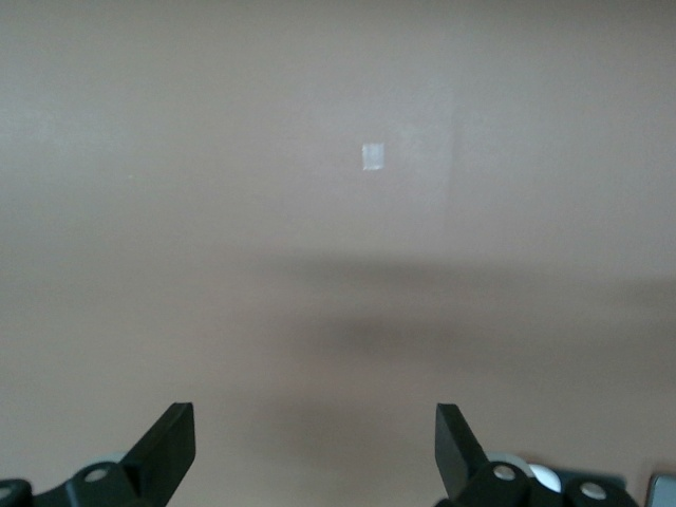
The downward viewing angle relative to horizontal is 77°.
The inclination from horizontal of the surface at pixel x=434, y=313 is 0°.
